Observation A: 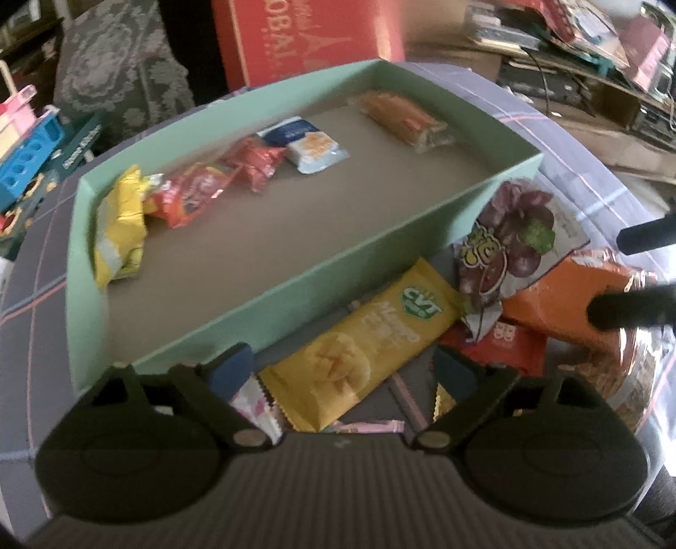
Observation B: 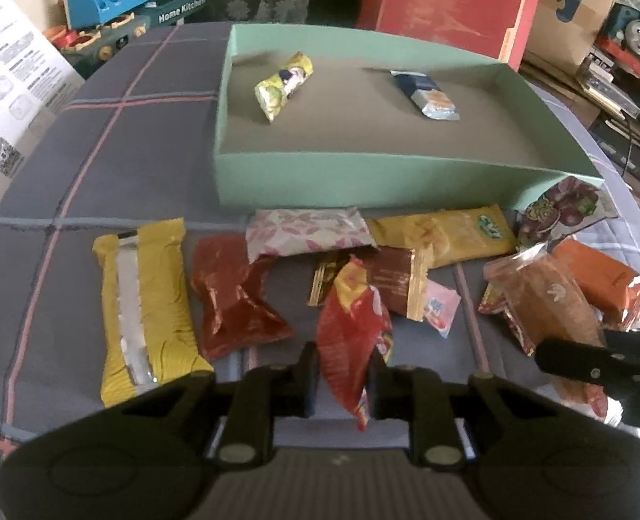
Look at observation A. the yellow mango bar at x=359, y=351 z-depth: 18.0 cm
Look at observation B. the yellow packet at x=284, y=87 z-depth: 31.3 cm
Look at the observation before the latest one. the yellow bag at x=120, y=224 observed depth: 20.5 cm
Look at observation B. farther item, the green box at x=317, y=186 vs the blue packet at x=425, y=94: the blue packet
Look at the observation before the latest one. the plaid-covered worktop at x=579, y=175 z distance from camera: 29.2 cm
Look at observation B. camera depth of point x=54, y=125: 29.1 cm
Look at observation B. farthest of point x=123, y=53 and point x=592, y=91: point x=592, y=91
